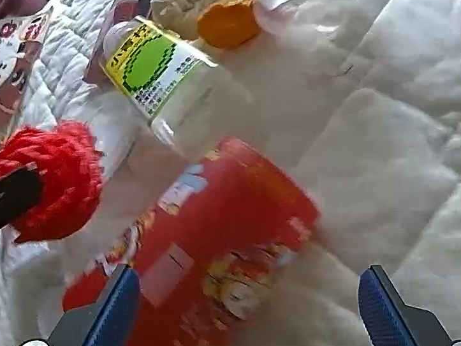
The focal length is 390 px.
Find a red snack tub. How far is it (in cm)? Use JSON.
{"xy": [195, 269], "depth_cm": 14.0}
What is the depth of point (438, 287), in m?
0.143
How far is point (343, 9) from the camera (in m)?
0.221
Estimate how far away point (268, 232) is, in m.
0.148
